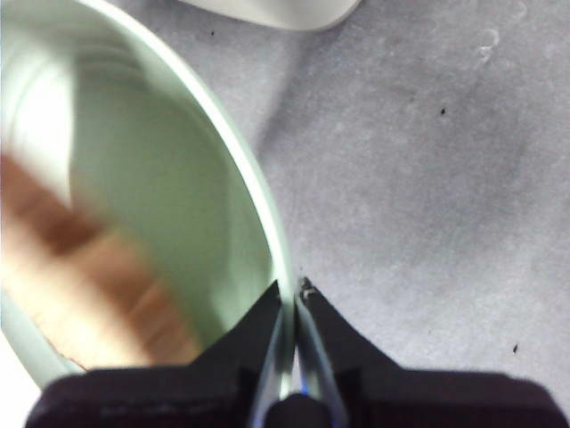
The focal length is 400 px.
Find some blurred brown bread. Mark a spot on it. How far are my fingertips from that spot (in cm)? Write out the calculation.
Where the fingertips would meet: at (291, 290), depth ≈ 13.4 cm
Blurred brown bread: at (79, 267), depth ≈ 17.1 cm
Forward = object depth - fingertip depth = 17.1 - 13.4 = 3.7 cm
Right of the fingertips ≈ -9.0 cm
Down from the fingertips ≈ -0.3 cm
Straight-line distance = √(forward² + right² + down²) = √(3.7² + (-9.0)² + (-0.3)²) = 9.7 cm
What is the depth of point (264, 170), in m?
0.342
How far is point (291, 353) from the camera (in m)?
0.118
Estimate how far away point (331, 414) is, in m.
0.076
